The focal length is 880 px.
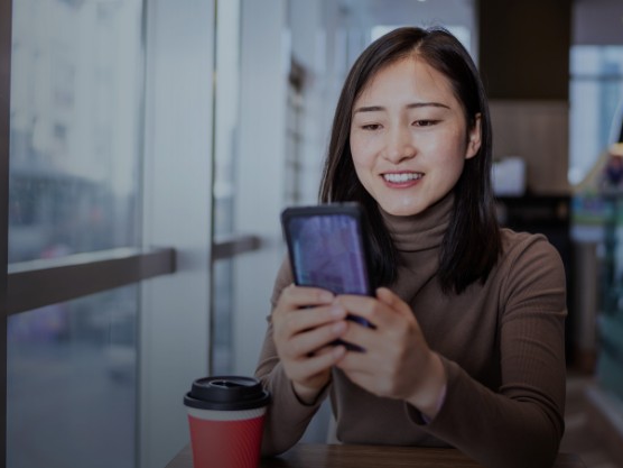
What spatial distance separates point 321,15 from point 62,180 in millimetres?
3864

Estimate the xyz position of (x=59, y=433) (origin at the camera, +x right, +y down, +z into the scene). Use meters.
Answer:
(-0.53, 0.42, 1.85)

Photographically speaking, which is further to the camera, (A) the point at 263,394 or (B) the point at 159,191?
(B) the point at 159,191

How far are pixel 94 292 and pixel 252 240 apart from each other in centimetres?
192

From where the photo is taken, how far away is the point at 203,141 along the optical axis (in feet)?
7.64

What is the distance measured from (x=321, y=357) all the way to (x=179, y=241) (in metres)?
1.44

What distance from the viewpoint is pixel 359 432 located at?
1.38 metres

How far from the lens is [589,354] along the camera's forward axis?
728 centimetres

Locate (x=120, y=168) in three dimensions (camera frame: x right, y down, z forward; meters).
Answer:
(-0.48, -0.16, 2.24)

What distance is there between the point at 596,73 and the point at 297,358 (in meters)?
11.6

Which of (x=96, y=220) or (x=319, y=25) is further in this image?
(x=319, y=25)

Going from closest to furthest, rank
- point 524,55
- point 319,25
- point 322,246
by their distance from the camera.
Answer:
point 322,246 → point 319,25 → point 524,55

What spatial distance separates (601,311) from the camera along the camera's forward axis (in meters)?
5.66

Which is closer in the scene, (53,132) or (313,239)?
(313,239)

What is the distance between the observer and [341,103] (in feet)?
4.53

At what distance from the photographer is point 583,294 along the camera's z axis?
24.2ft

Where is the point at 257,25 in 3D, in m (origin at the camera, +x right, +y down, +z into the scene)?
(-0.23, -0.89, 3.77)

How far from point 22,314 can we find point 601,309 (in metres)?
4.76

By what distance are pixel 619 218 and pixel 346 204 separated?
15.4ft

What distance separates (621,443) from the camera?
174 inches

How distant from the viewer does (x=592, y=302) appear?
7349 millimetres

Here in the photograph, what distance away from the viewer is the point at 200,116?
2338 mm

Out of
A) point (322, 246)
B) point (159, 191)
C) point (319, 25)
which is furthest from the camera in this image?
point (319, 25)
